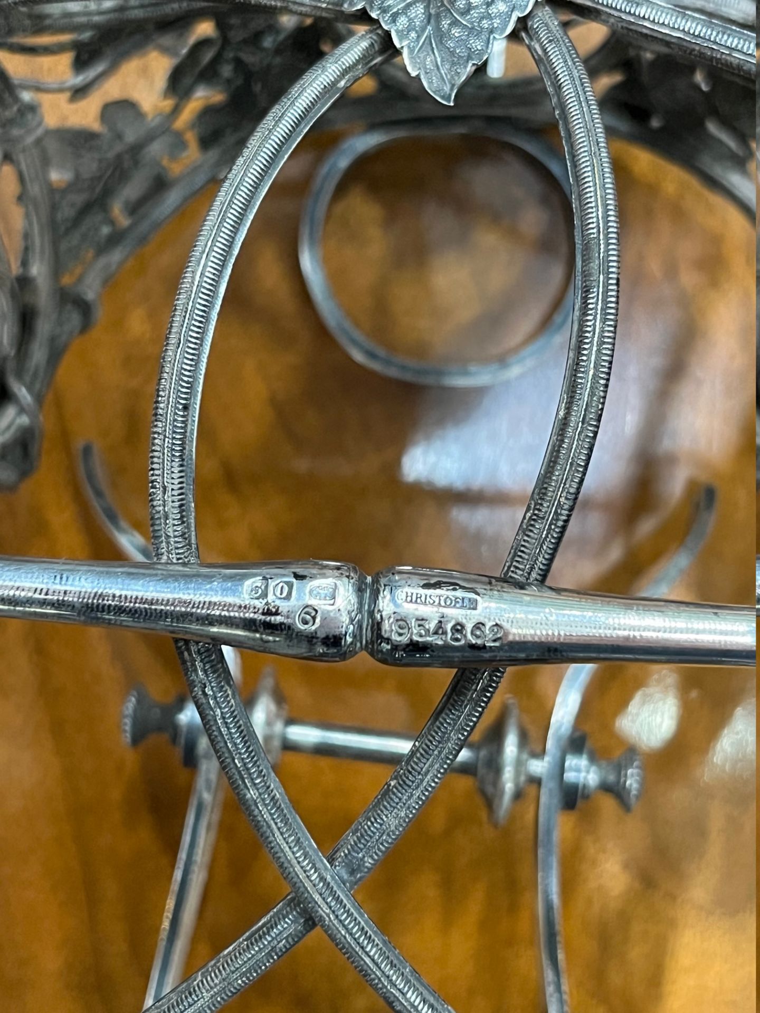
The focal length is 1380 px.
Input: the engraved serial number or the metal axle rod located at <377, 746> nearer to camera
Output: the engraved serial number
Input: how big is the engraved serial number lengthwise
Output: around 1.6 cm
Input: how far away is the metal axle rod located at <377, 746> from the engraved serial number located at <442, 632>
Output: around 7.8 cm
